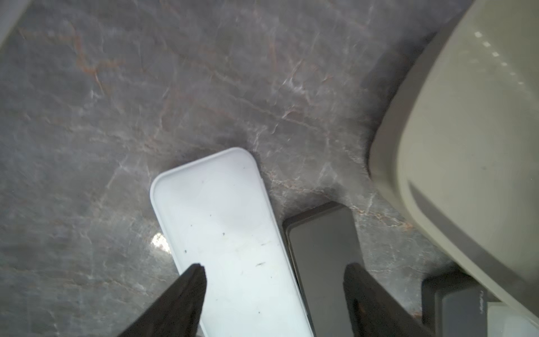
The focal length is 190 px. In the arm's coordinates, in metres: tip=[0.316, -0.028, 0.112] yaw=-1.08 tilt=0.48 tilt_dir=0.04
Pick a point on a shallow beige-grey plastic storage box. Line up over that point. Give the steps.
Shallow beige-grey plastic storage box: pixel (466, 146)
Where the gripper would land: (252, 223)
Offset right in the picture ≈ 0.278 m
Offset up in the picture ≈ 0.068 m
Picture right, in the arm's axes = (cos(yaw), sin(yaw)) = (cos(-1.08), sin(-1.08)) = (0.471, -0.882)
Picture up, in the arm's axes = (-sin(yaw), cos(yaw)) = (0.882, 0.471)
Move = offset right * picture right + offset up * picture up = 0.278 * (0.471, -0.882) + 0.068 * (0.882, 0.471) = (0.191, -0.213) m
New position = tip + move = (0.316, -0.028) + (0.191, -0.213) = (0.507, -0.241) m
Length of the move = sqrt(0.191^2 + (-0.213)^2) = 0.286 m
Lined up before the move (within 0.02 m)? 0.286 >= 0.02, so no
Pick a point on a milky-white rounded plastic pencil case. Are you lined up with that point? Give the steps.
Milky-white rounded plastic pencil case: pixel (227, 227)
Where the gripper would land: (252, 223)
Offset right in the picture ≈ -0.022 m
Offset up in the picture ≈ -0.003 m
Picture right, in the arm's axes = (cos(yaw), sin(yaw)) = (cos(-1.08), sin(-1.08)) = (0.471, -0.882)
Picture up, in the arm's axes = (-sin(yaw), cos(yaw)) = (0.882, 0.471)
Move = offset right * picture right + offset up * picture up = -0.022 * (0.471, -0.882) + (-0.003) * (0.882, 0.471) = (-0.013, 0.018) m
New position = tip + move = (0.316, -0.028) + (-0.013, 0.018) = (0.303, -0.010) m
Length of the move = sqrt((-0.013)^2 + 0.018^2) = 0.022 m
Lined up (within 0.02 m)? 0.022 >= 0.02, so no
